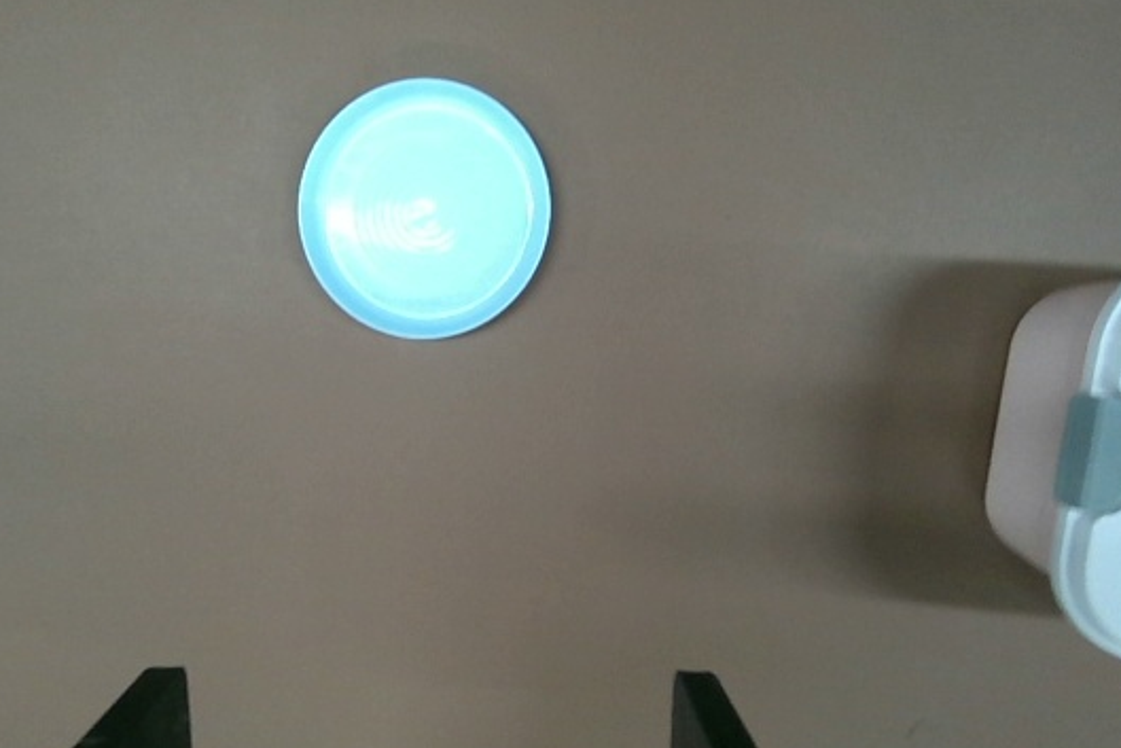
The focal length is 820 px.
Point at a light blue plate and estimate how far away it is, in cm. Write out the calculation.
Pixel: (424, 185)
Edges: (424, 79), (424, 337)
Apparent size = 337 - 79 = 258 px
Real size ≈ 18.6 cm
Depth = focal length · real size / apparent size = 820 · 18.6 / 258 = 59.1 cm
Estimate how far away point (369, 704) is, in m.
0.674
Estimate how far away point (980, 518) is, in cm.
61.1
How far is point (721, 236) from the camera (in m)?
0.598
